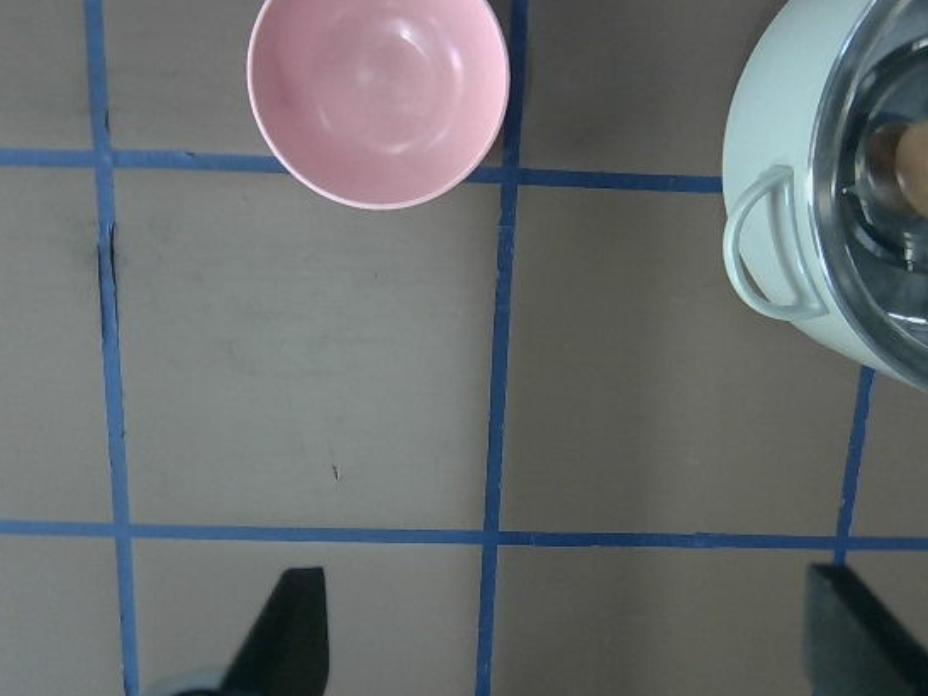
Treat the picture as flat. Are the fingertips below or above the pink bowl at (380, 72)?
below
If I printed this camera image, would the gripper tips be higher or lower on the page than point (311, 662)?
higher
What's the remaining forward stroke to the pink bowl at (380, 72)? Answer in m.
0.303 metres
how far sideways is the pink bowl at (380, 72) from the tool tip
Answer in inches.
left: 3.2 inches
